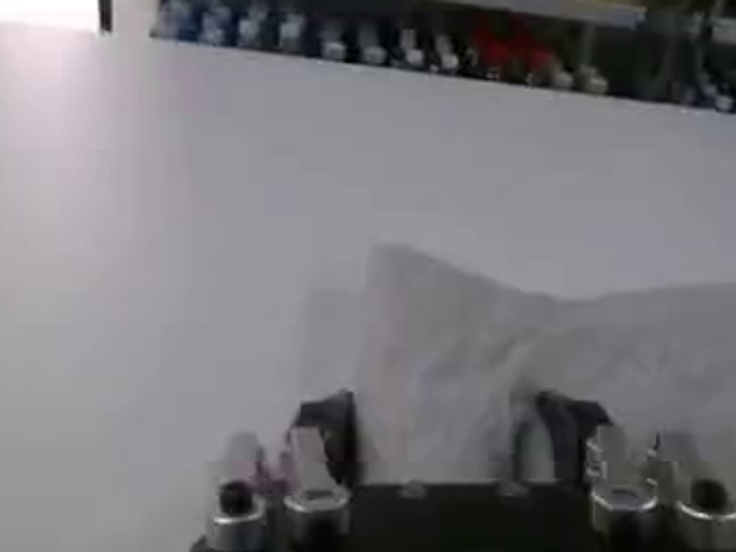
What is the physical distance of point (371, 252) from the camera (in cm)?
31.5

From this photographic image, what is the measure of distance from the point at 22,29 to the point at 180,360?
0.360m

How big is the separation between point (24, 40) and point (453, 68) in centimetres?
92.3

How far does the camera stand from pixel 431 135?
1.446 feet

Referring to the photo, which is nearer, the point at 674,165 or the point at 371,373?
the point at 371,373

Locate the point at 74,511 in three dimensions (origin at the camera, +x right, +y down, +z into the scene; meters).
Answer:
(-0.077, 0.062, 0.195)

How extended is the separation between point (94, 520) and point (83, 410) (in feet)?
0.135

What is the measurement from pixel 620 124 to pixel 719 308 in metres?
0.251

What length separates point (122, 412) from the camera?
0.225m

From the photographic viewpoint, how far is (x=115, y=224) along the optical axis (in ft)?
1.020

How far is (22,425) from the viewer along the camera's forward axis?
21.6cm

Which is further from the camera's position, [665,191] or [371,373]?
[665,191]

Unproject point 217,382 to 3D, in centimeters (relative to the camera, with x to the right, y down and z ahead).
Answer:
(-4.9, 3.5, 24.1)

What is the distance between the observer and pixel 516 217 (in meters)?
0.367

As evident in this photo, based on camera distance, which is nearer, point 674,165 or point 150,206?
point 150,206

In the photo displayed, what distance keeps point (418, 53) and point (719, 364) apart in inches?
44.26

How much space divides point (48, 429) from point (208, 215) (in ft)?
0.439

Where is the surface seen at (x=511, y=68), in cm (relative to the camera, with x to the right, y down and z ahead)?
(27.3, -39.2, 131.8)

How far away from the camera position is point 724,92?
141.2 centimetres

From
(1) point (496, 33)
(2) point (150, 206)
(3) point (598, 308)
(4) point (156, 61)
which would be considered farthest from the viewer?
(1) point (496, 33)

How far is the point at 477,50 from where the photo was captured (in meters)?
1.316

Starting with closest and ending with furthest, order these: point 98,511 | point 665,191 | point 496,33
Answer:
1. point 98,511
2. point 665,191
3. point 496,33

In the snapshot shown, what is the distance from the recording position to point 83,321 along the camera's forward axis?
0.844ft
